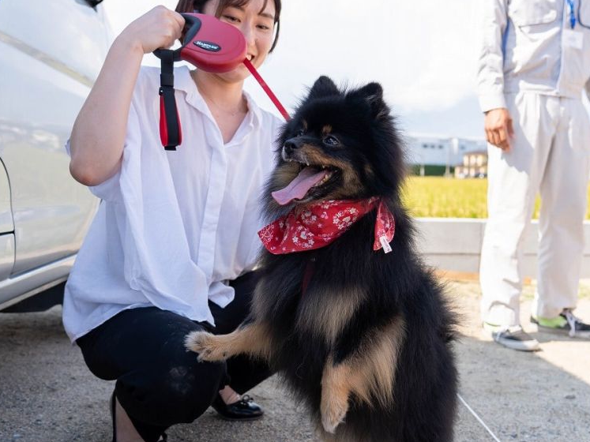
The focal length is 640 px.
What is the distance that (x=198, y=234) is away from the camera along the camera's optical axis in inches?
89.0

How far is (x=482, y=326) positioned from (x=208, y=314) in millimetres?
2828

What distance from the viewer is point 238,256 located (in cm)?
251

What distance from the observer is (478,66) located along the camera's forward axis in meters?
4.13

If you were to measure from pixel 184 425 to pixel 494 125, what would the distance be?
2.62 m

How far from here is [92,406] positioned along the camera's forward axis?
2857 millimetres

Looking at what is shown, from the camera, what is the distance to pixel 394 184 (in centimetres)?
201

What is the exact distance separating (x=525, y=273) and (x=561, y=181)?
2.26 meters

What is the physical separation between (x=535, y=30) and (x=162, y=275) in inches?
123

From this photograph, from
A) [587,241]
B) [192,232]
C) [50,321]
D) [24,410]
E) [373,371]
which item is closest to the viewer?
[373,371]

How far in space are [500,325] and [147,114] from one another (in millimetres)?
2805

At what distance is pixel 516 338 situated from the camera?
3969 mm

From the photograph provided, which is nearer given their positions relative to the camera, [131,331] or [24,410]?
[131,331]

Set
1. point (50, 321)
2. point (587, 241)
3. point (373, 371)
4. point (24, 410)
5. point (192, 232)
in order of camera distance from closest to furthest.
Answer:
point (373, 371) → point (192, 232) → point (24, 410) → point (50, 321) → point (587, 241)

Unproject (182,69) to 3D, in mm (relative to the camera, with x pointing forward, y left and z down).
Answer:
(2390, 408, -554)

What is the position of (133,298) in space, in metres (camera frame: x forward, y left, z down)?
(2.19, 0.55, 0.26)

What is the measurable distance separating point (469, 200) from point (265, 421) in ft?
20.5

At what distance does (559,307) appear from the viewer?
4.36m

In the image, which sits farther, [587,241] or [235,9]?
[587,241]

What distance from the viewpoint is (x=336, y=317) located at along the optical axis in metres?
1.86

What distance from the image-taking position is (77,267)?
7.46 feet

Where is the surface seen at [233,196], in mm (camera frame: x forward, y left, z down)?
(2390, 226, -88)

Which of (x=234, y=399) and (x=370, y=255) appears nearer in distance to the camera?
(x=370, y=255)
